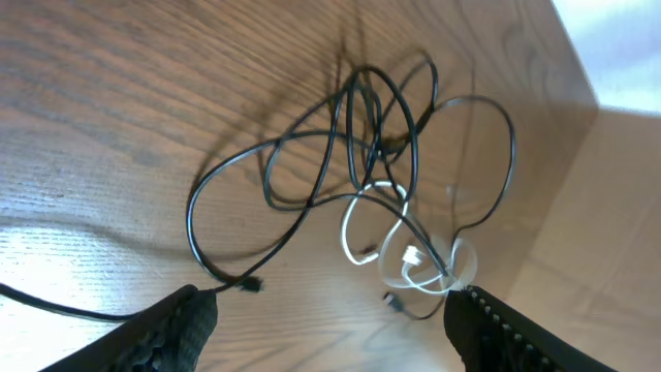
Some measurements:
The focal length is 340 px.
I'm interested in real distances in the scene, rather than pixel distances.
The vector from the spot at x=44, y=116 to the spot at x=420, y=328 has a length of 23.8 inches.
Measured from the camera, the spot at x=44, y=116 is 7.1 inches away.
The depth of the spot at x=198, y=330 is 3.8 inches.
The camera sees the spot at x=420, y=328 at a depth of 23.7 inches.
Along the camera's viewing axis, the spot at x=253, y=199 is 11.2 inches out.
Judging by eye, the spot at x=180, y=129 is 9.0 inches from the camera.
The distance from the spot at x=275, y=324 to the spot at x=198, y=330 is 11.1 inches.
